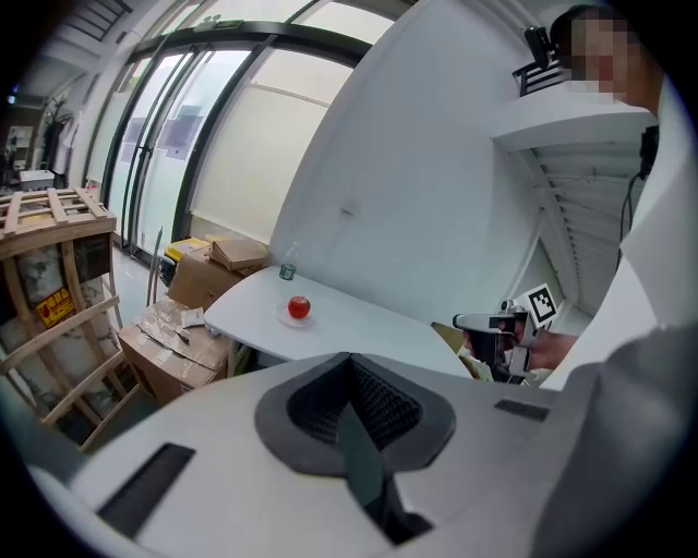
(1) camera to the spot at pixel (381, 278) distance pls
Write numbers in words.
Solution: one hundred nine centimetres
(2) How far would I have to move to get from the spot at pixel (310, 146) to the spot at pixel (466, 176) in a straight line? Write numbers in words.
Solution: one hundred nine centimetres
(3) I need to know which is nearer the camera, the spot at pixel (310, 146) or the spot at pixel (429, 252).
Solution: the spot at pixel (310, 146)
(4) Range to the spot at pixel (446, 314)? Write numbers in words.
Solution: one hundred thirty centimetres
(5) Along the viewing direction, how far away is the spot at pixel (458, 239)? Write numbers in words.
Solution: one hundred nine centimetres
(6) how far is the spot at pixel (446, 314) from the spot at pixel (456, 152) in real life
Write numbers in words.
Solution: one hundred twenty-nine centimetres
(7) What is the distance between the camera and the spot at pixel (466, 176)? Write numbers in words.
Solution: ninety-five centimetres
